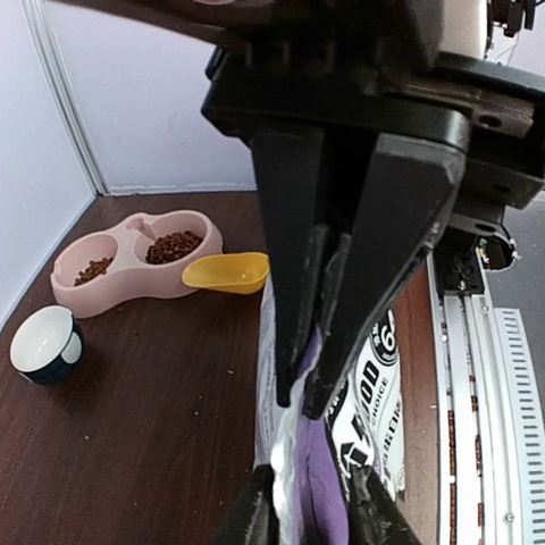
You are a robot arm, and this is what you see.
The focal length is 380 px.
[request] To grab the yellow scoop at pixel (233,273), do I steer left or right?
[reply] Left!
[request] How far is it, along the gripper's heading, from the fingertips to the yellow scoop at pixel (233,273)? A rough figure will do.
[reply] Roughly 16 in.
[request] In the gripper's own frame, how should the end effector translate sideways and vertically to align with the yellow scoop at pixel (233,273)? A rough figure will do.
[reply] Left by 4 in, down by 4 in.
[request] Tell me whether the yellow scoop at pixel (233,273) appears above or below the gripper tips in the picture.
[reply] Above.
